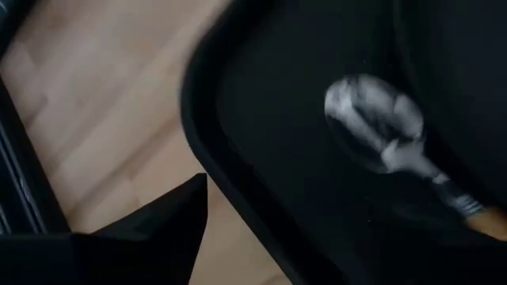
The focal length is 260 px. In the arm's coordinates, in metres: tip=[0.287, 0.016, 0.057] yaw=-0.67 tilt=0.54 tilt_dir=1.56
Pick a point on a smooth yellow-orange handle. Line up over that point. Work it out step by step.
Smooth yellow-orange handle: pixel (486, 221)
Where the gripper would land: (307, 179)
Offset right in the picture ≈ 0.097 m
Offset up in the picture ≈ -0.020 m
Picture right, in the arm's axes = (cos(yaw), sin(yaw)) = (cos(-0.67), sin(-0.67)) = (0.784, -0.621)
Picture up, in the arm's axes = (-sin(yaw), cos(yaw)) = (0.621, 0.784)
Move = offset right × picture right + offset up × picture up = 0.097 × (0.784, -0.621) + (-0.020) × (0.621, 0.784) = (0.064, -0.076) m
New position = tip + move = (0.287, 0.016) + (0.064, -0.076) = (0.351, -0.060) m
Distance to move = √(0.064² + (-0.076)²) = 0.099 m
Lined up to begin with (within 0.02 m)? 0.099 ≥ 0.02, so no
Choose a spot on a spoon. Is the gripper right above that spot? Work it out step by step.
Spoon: pixel (374, 114)
Where the gripper would land: (307, 179)
Offset right in the picture ≈ 0.042 m
Offset up in the picture ≈ 0.040 m
Picture right, in the arm's axes = (cos(yaw), sin(yaw)) = (cos(-0.67), sin(-0.67)) = (0.784, -0.621)
Picture up, in the arm's axes = (-sin(yaw), cos(yaw)) = (0.621, 0.784)
Move = offset right × picture right + offset up × picture up = 0.042 × (0.784, -0.621) + 0.040 × (0.621, 0.784) = (0.058, 0.005) m
New position = tip + move = (0.287, 0.016) + (0.058, 0.005) = (0.345, 0.021) m
Distance to move = √(0.058² + 0.005²) = 0.058 m
Lined up (within 0.02 m)? 0.058 ≥ 0.02, so no
